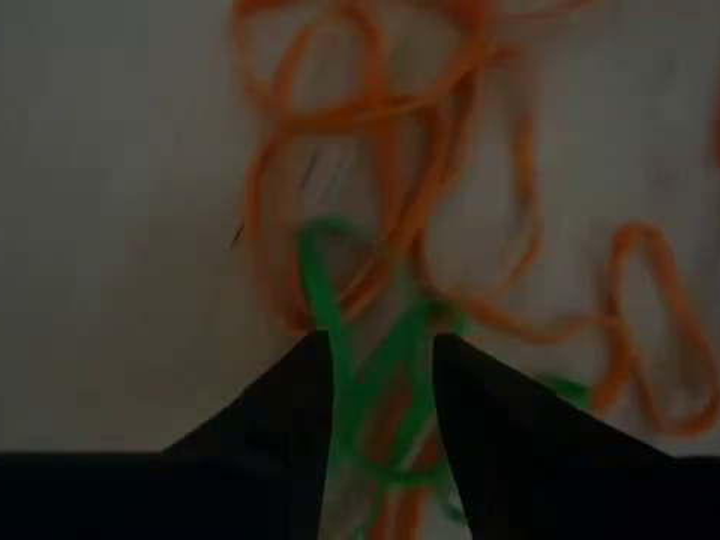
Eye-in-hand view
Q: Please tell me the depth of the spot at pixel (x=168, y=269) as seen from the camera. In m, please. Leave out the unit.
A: 0.116
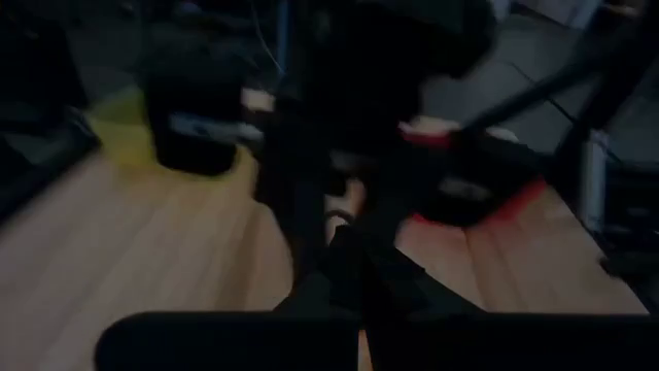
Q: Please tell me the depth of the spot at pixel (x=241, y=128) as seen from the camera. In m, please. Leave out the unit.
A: 0.158
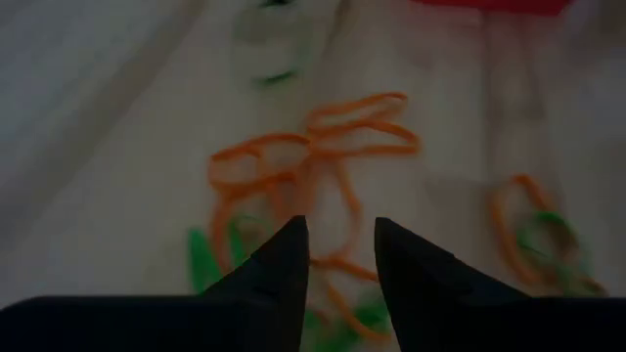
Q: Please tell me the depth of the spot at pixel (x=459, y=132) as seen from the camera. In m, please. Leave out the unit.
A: 0.229
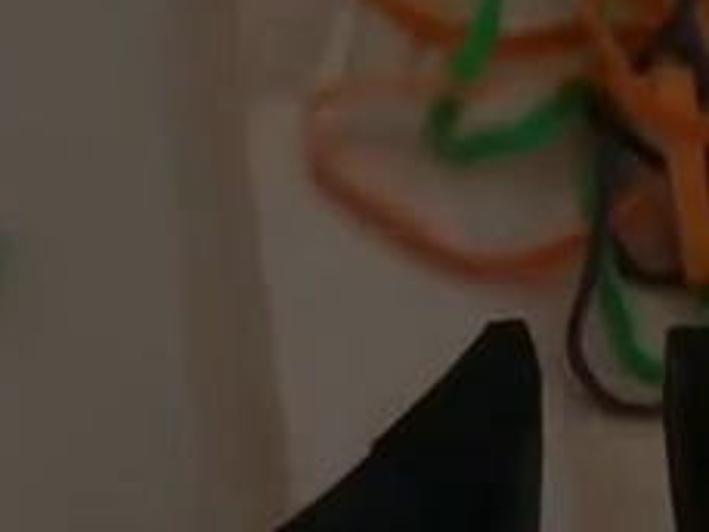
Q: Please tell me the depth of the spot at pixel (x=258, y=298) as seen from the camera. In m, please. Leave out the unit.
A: 0.179
